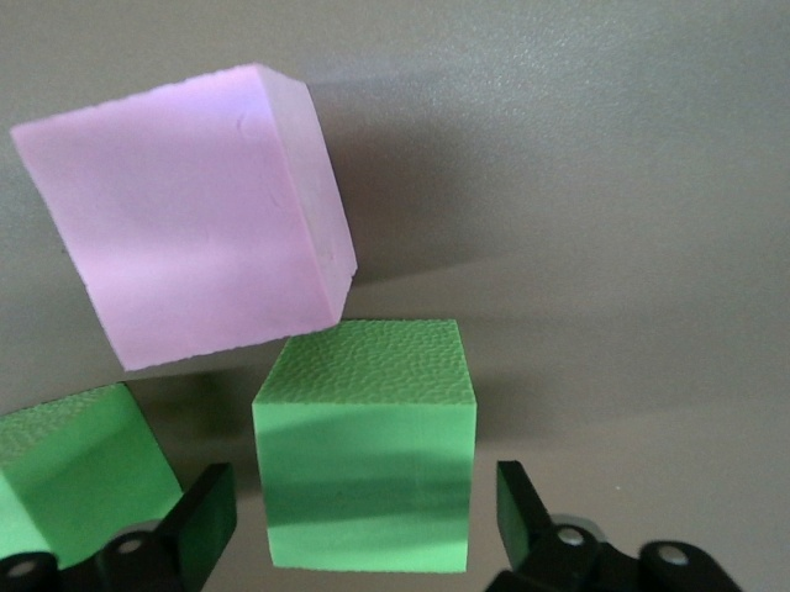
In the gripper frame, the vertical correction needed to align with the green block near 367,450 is 0.021 m up.
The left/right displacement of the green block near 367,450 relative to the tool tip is 0.002 m to the right.
